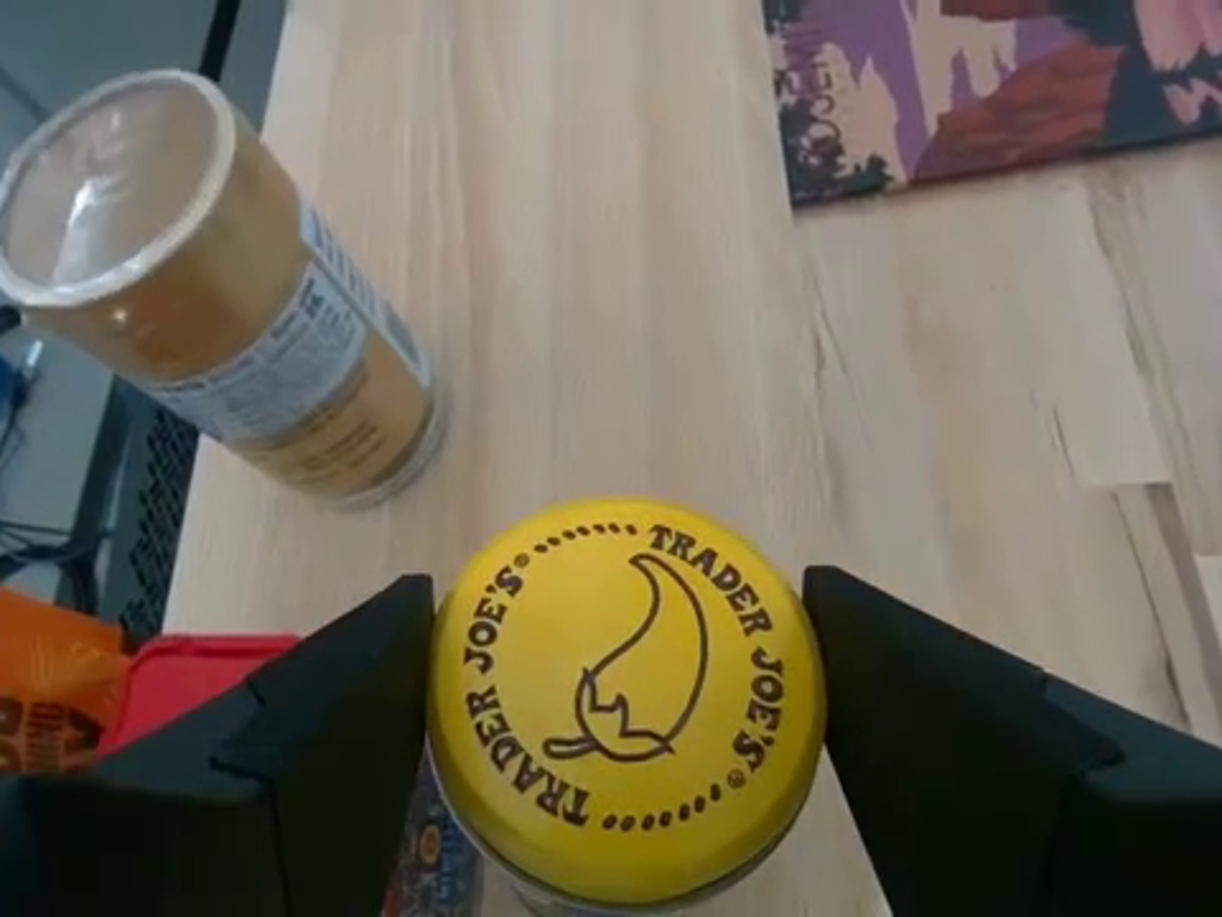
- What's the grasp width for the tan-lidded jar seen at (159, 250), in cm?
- ~5.2 cm
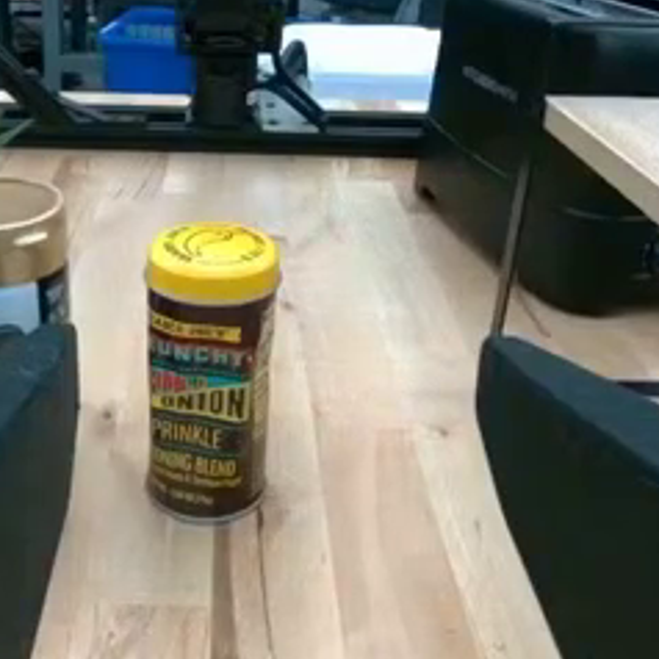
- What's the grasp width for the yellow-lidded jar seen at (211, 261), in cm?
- ~4.4 cm
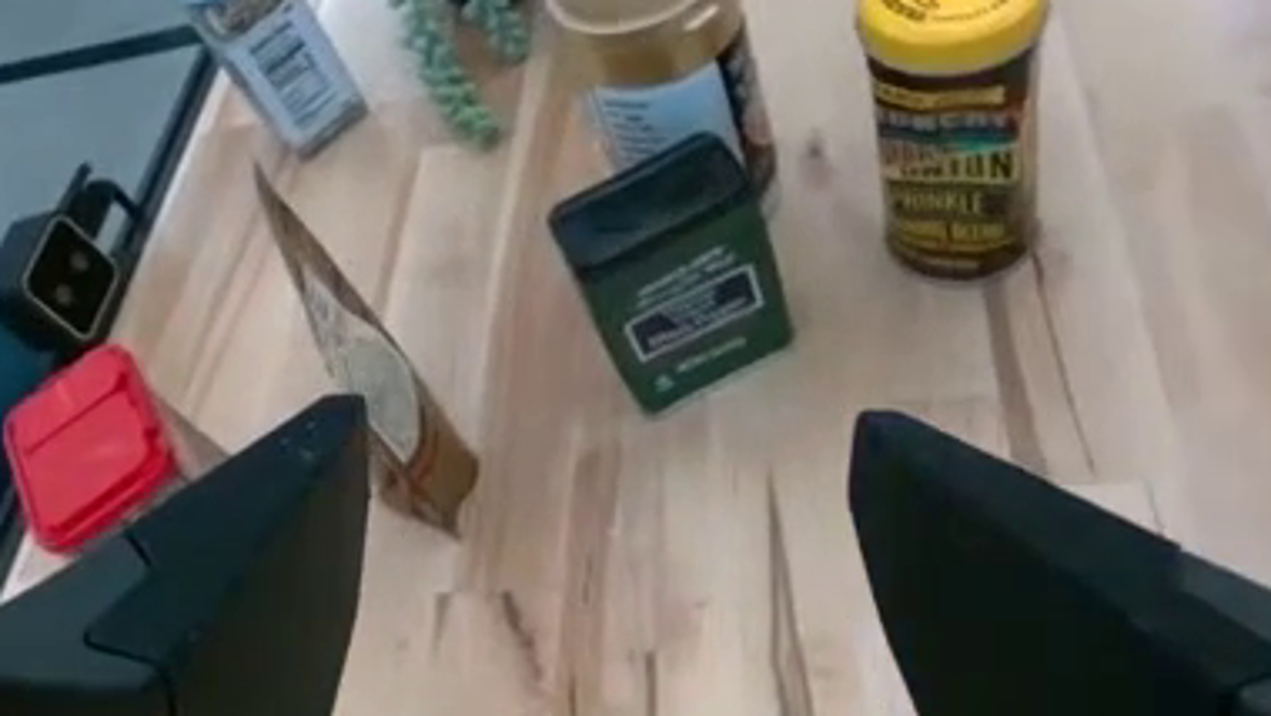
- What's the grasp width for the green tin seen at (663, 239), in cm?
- ~5.7 cm
